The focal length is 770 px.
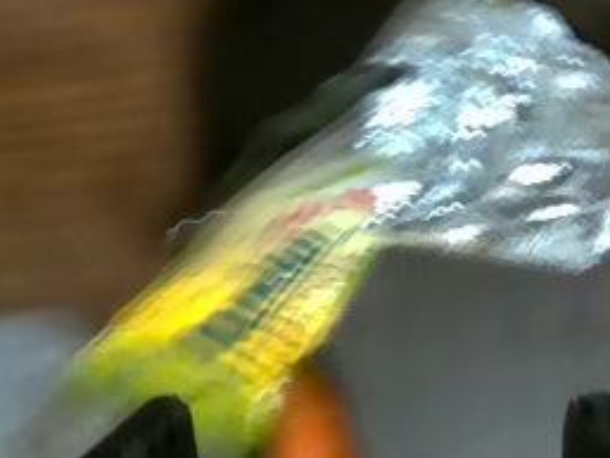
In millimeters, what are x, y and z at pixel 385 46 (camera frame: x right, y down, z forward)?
(17, -37, 154)

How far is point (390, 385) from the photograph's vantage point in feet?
0.664

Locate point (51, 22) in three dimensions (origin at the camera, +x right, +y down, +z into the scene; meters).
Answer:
(-0.066, -0.054, 0.205)

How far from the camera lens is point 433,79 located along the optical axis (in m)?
0.152

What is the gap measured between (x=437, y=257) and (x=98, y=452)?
0.132 metres

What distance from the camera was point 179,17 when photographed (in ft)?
0.661

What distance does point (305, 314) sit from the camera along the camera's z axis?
16.4 centimetres

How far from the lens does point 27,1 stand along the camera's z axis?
0.205 metres

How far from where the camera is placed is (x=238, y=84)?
0.656ft

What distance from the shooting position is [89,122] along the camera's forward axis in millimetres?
205

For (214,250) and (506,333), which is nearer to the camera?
(214,250)

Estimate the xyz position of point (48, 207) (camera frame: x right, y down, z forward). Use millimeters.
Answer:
(-66, -6, 208)

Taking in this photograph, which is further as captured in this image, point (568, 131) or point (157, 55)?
point (157, 55)

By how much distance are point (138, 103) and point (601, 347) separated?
136 millimetres

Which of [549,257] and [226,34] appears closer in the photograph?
[549,257]

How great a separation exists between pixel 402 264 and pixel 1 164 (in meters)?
0.108

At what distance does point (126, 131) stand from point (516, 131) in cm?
10.3

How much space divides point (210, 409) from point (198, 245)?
0.035 m

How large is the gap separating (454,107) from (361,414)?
0.293 feet

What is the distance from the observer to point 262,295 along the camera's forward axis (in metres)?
0.161

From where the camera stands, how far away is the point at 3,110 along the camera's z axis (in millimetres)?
207
